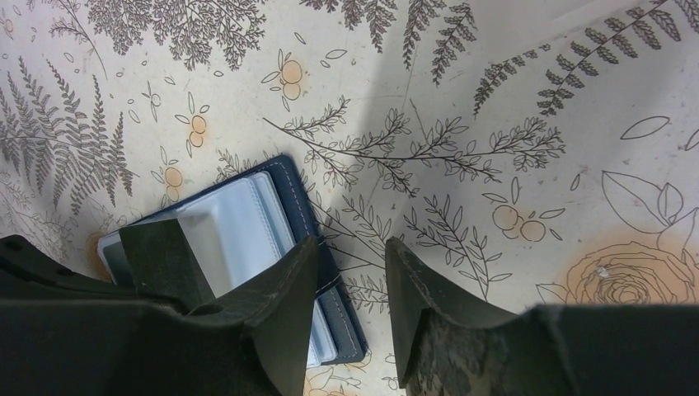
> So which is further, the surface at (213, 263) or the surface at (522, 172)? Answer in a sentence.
Of the surface at (213, 263) and the surface at (522, 172), the more distant from the viewpoint is the surface at (213, 263).
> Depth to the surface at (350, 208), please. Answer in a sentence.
The surface at (350, 208) sits 156 millimetres from the camera.
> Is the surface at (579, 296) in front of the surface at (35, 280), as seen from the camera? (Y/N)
Y
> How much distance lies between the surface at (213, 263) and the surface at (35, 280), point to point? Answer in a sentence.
The distance of the surface at (213, 263) from the surface at (35, 280) is about 104 millimetres.
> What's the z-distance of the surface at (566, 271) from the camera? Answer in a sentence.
The camera sees the surface at (566, 271) at a depth of 128 millimetres.
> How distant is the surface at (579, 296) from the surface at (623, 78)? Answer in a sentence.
The 3D distance between the surface at (623, 78) and the surface at (579, 296) comes to 75 millimetres.
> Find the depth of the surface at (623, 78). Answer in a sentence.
The surface at (623, 78) sits 109 millimetres from the camera.
